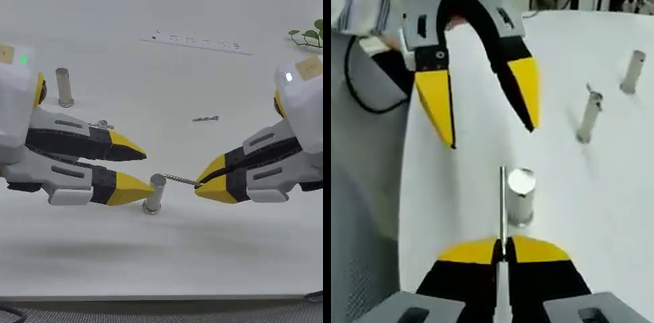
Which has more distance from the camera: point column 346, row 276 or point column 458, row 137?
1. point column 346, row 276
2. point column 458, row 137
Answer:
2. point column 458, row 137
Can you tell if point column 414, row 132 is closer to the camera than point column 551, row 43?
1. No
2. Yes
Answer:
2. Yes
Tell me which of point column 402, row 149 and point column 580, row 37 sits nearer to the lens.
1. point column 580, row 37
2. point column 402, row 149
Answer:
2. point column 402, row 149
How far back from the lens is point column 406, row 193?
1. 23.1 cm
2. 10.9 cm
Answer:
1. 23.1 cm
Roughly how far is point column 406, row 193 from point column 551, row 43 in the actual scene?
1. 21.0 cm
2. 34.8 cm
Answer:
2. 34.8 cm
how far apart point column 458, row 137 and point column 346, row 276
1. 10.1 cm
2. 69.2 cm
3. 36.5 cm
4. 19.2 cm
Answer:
4. 19.2 cm
